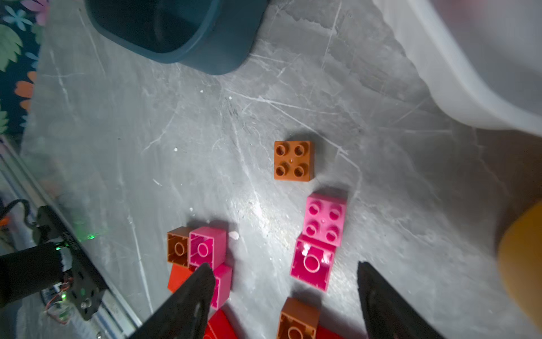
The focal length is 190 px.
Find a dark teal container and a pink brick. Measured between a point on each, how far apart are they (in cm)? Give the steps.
Dark teal container: at (198, 33), depth ≈ 12.8 cm
Pink brick: at (324, 208), depth ≈ 15.2 cm
Offset in the image plane ≈ 14.7 cm
Depth offset = 15.2 - 12.8 = 2.4 cm
Distance = √(offset in the image plane² + depth offset²) = √(14.7² + 2.4²) = 14.9 cm
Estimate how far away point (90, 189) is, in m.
0.300
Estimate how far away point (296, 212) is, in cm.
18.1
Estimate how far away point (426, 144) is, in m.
0.143
